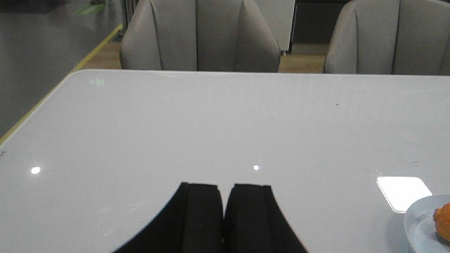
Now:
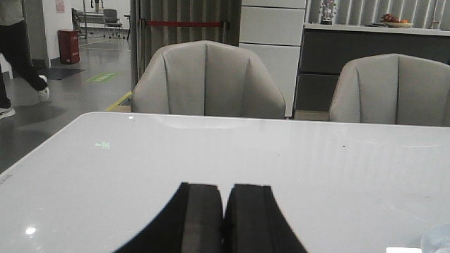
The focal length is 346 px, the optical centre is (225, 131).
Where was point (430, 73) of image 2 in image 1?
[433, 13]
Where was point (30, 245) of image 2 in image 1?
[31, 232]
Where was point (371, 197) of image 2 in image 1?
[362, 163]
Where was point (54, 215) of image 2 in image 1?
[51, 197]
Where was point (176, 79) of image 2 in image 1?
[165, 27]
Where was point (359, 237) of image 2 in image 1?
[346, 210]
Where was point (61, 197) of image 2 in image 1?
[57, 176]
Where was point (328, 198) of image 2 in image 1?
[319, 167]
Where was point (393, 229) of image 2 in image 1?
[379, 199]
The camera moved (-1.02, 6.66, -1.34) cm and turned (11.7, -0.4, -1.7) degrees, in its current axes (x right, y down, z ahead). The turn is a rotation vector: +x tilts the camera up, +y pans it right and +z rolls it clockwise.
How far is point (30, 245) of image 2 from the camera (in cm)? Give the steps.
In image 1: (31, 232)
Lens distortion: small
Corrected for the turn = (31, 232) rotated by (-11.7, 0.4, 1.7) degrees = (14, 308)
Shift in y = 308 − 245 = 63 px
Pixels from centre = 308 − 131 = 177 px
Depth = (focal length × move down − pixels from centre × move ahead) / shift = (346 × 6.66 − 177 × (-1.34)) / 63 = (2304.36 − (-237.18)) / 63 = 2541.54 / 63 = 40.3 cm
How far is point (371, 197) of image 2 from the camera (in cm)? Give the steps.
In image 1: (362, 163)
Lens distortion: small
Corrected for the turn = (362, 163) rotated by (-11.7, 0.4, 1.7) degrees = (369, 241)
Shift in y = 241 − 197 = 44 px
Pixels from centre = 241 − 131 = 110 px
Depth = (focal length × move down − pixels from centre × move ahead) / shift = (346 × 6.66 − 110 × (-1.34)) / 44 = (2304.36 − (-147.4)) / 44 = 2451.76 / 44 = 55.7 cm
